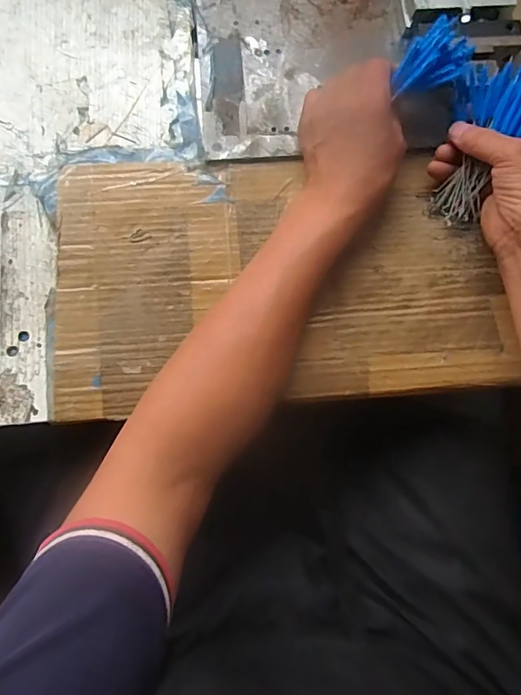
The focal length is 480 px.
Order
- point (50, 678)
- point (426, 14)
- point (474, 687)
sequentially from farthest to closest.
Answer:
1. point (474, 687)
2. point (426, 14)
3. point (50, 678)

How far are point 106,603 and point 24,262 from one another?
0.897ft

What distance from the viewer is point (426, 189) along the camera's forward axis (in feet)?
1.388

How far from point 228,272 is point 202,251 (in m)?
0.029

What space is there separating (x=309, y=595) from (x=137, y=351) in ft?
0.837

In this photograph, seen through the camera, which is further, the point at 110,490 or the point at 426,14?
the point at 426,14

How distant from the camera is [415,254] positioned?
1.400ft

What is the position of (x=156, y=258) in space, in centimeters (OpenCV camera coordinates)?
(-9.2, -8.1, 41.2)

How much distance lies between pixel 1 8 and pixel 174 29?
177 millimetres

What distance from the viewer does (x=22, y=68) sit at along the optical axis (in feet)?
1.349

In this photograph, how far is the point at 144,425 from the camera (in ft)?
1.119

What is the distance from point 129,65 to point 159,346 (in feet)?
0.902

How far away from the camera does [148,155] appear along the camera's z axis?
41.3cm

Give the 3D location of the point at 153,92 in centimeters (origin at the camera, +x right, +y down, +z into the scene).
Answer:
(-10.4, -24.6, 41.8)

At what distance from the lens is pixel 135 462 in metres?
0.329

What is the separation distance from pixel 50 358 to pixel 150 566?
19.3 cm

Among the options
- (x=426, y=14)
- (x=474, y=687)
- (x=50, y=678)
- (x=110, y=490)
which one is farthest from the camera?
(x=474, y=687)

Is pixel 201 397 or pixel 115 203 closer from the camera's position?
pixel 201 397

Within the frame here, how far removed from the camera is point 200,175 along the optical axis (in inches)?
16.31

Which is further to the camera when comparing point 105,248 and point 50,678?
point 105,248

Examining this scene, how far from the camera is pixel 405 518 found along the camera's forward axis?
1.646 feet

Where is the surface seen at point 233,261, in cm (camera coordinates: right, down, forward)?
(-2.4, -7.9, 41.7)

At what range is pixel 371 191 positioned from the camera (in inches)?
14.29
